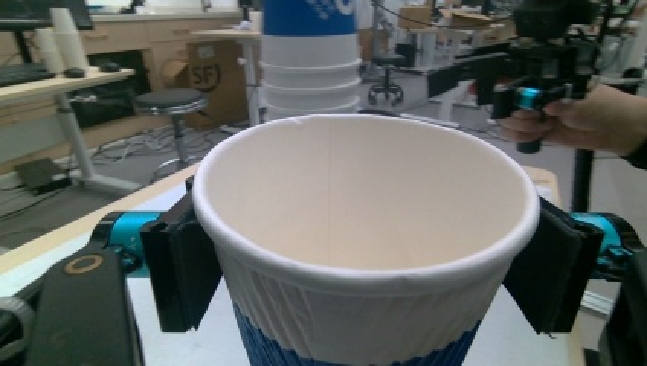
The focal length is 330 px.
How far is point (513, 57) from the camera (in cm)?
30.4
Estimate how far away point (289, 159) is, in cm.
9.6
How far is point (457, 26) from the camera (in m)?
2.188
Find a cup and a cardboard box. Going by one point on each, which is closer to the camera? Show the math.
Cup: pixel (366, 282), depth ≈ 5.1 cm
Cardboard box: pixel (209, 72), depth ≈ 250.2 cm
Compare the depths: 5.1 < 250.2
Closer to the camera: cup
